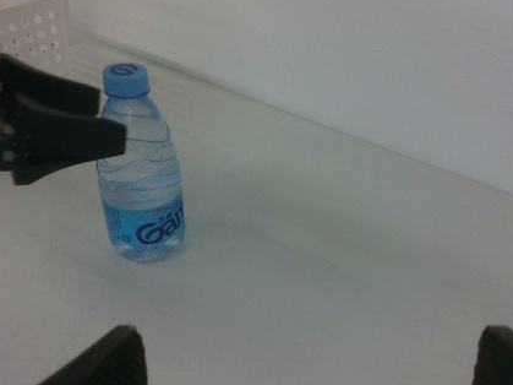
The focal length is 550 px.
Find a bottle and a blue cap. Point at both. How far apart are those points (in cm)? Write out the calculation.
Bottle: at (138, 173), depth: about 42.4 cm
Blue cap: at (125, 75), depth: about 39.6 cm
Gap in the image plane: about 6.8 cm
Depth gap = 42.4 - 39.6 = 2.8 cm
Straight-line distance = sqrt(gap in the image plane^2 + depth gap^2) = sqrt(6.8^2 + 2.8^2) = 7.4 cm
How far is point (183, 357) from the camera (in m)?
0.424
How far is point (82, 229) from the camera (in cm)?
52.9
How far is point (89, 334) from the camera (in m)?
0.434
